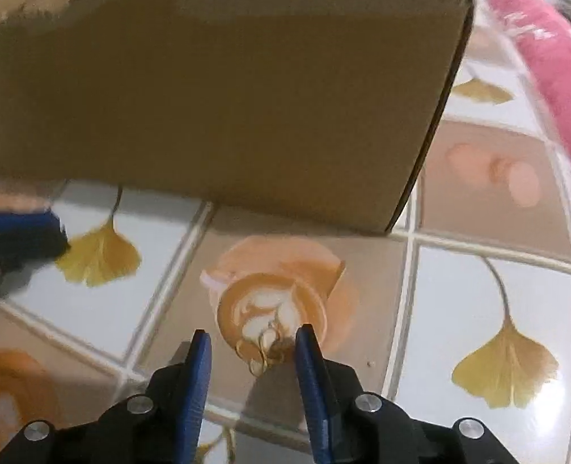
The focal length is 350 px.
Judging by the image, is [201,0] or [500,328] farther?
[500,328]

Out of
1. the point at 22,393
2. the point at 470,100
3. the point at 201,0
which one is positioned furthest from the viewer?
the point at 470,100

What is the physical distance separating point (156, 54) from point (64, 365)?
0.390ft

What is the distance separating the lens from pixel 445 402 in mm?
104

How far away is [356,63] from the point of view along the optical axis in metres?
0.09

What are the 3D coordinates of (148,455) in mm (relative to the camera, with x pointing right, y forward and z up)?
(-29, 60, -48)

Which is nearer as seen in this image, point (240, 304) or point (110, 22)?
point (110, 22)

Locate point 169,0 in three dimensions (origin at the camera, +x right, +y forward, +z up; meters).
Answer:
(-0.029, 0.076, 0.064)

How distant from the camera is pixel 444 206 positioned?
0.503 ft

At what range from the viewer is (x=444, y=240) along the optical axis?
0.469ft

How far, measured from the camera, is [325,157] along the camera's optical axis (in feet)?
0.39

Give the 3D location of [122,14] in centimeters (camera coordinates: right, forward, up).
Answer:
(-4.6, 8.0, 6.6)

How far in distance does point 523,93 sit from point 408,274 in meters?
0.19

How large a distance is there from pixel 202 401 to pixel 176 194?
0.320 feet

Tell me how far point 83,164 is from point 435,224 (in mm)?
171

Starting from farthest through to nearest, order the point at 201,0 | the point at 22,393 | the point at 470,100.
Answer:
the point at 470,100 → the point at 22,393 → the point at 201,0

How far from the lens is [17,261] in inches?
4.93

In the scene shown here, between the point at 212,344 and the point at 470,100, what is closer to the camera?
the point at 212,344

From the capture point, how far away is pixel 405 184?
12.0 centimetres

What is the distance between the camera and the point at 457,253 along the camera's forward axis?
0.14 m

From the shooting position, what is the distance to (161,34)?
3.40 inches

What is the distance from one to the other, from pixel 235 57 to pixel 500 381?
0.14 m

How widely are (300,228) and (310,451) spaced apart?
8.9 centimetres
